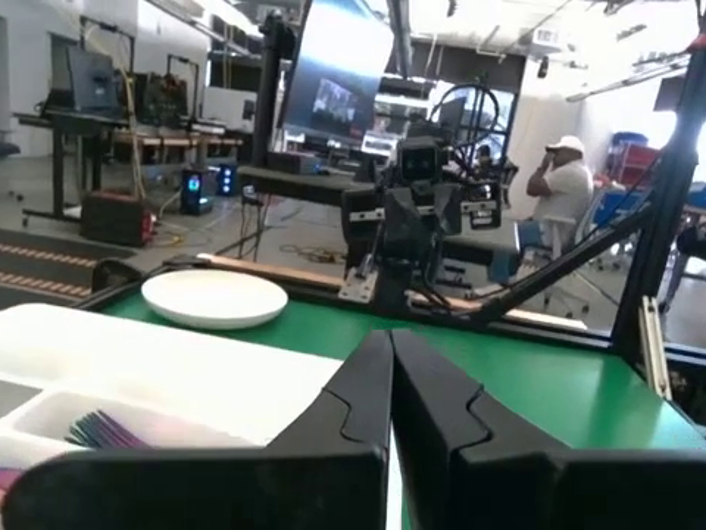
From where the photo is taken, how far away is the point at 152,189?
4772mm

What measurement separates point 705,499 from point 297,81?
1.276m

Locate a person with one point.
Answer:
(562, 168)

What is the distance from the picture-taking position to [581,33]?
4788 mm

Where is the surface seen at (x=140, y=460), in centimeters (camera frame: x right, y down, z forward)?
(-1.6, 1.4, 3.4)

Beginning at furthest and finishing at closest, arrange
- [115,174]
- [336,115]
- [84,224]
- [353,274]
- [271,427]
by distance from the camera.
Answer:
[115,174]
[84,224]
[336,115]
[353,274]
[271,427]

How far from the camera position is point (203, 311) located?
0.614 meters

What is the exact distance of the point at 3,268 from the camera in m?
2.989

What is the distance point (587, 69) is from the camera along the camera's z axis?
4930 millimetres

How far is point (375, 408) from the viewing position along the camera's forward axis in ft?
0.222

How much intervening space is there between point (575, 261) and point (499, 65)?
5.062 meters

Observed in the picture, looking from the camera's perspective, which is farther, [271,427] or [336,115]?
[336,115]

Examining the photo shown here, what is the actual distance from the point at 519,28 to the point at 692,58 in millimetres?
4864

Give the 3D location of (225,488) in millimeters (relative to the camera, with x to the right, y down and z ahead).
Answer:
(-9, 17, 35)

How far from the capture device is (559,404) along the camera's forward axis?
55.1 cm

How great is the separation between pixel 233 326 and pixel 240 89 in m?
5.497

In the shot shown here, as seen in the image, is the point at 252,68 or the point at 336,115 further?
the point at 252,68

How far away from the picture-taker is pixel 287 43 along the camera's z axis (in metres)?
1.297
